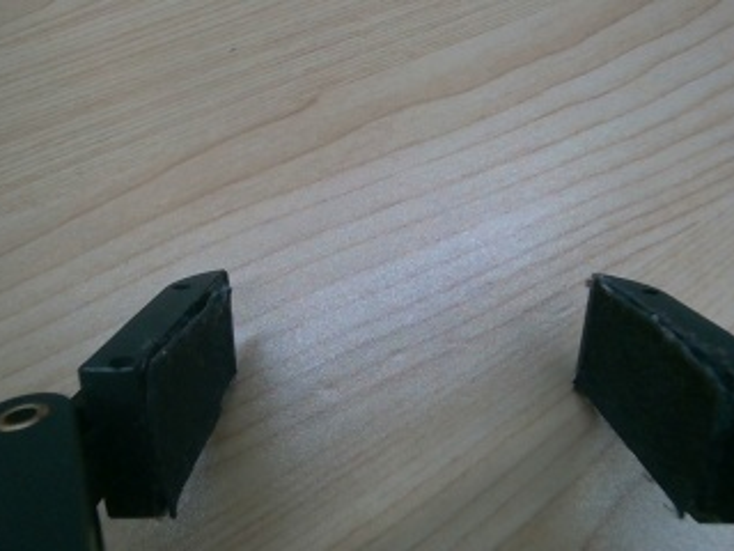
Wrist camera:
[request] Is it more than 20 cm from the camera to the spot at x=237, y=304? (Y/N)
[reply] N
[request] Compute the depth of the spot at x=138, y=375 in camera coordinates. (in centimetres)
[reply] 6.1 cm
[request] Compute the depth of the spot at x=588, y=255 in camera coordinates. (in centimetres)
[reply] 16.0 cm
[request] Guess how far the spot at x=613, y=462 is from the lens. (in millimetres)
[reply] 135 mm
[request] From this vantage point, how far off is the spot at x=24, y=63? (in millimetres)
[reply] 178 mm
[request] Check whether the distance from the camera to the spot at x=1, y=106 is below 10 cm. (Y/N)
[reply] N
